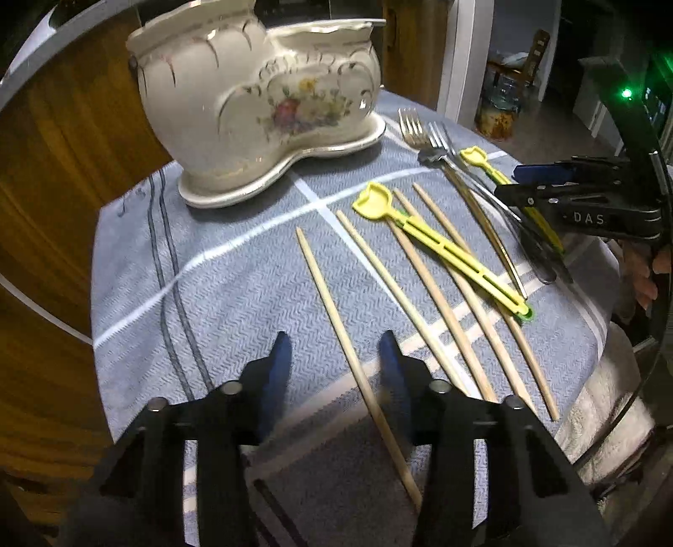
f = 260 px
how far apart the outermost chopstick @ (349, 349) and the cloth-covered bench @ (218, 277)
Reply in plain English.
It's about 9.3 cm.
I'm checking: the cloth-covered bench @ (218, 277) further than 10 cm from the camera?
yep
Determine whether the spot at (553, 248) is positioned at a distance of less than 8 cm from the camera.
nope
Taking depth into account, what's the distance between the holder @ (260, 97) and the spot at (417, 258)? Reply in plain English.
Close to 13.4 cm.
